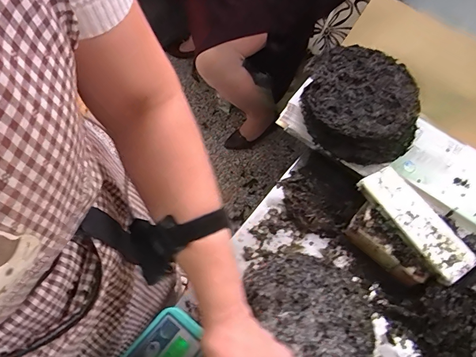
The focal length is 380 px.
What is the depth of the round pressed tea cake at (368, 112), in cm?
70.0
